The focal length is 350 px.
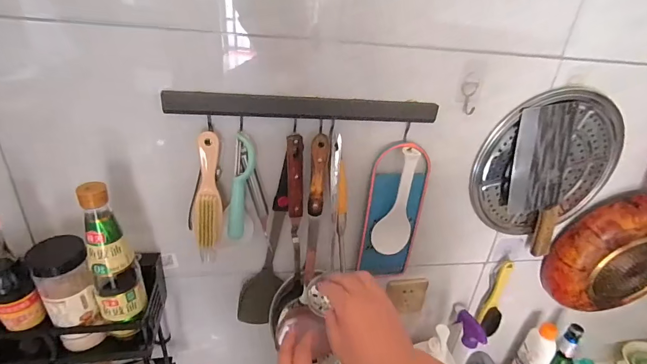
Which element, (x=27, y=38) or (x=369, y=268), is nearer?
(x=27, y=38)

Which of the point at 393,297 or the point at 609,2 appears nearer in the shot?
the point at 393,297

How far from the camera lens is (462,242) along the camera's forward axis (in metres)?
0.70

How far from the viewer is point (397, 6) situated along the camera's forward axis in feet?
1.60

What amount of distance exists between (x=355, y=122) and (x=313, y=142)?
0.07 metres

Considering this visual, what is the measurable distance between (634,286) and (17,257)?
3.541ft

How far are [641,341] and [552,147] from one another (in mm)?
844

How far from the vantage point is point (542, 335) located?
794mm

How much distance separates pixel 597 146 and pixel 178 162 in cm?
72.0

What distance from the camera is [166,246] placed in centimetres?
58.9

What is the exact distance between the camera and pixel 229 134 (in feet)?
1.70

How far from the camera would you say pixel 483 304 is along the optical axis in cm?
77.7

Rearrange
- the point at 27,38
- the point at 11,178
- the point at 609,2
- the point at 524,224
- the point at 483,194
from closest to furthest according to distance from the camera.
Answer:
the point at 27,38 → the point at 11,178 → the point at 483,194 → the point at 524,224 → the point at 609,2

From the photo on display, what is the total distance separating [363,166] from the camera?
0.57 meters

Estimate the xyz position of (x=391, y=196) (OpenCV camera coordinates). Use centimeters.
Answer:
(11.5, 2.5, 60.1)

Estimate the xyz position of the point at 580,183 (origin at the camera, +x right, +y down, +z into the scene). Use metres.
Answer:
(0.481, 0.003, 0.661)

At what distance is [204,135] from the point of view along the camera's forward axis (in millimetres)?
484

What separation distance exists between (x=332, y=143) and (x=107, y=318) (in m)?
0.40

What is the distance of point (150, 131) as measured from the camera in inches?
20.55

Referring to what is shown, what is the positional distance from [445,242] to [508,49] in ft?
1.20

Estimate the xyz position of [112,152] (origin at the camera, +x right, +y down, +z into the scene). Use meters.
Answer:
(-0.299, -0.042, 0.502)

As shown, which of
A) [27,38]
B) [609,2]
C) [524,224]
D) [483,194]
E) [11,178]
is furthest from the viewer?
[609,2]

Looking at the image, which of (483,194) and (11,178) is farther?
(483,194)
